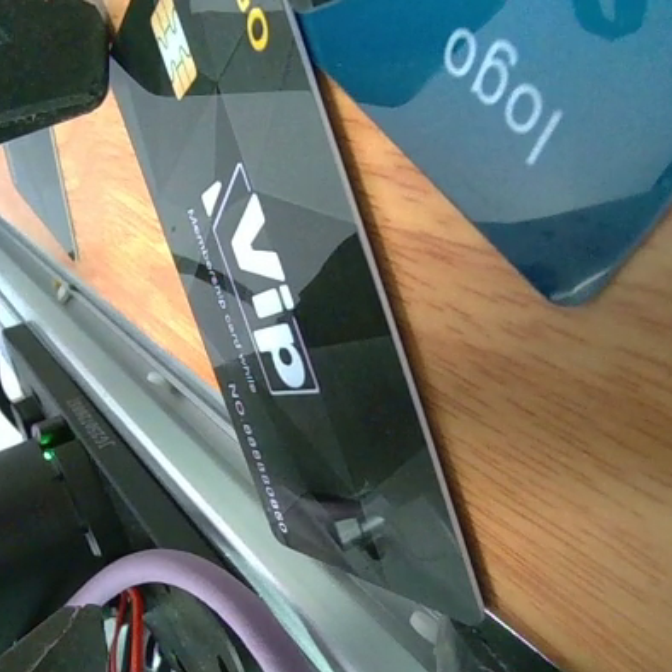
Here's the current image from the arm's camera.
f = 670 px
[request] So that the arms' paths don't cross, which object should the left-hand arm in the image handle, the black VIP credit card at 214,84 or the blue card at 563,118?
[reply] The black VIP credit card
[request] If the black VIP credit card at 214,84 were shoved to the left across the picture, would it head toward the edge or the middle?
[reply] The edge
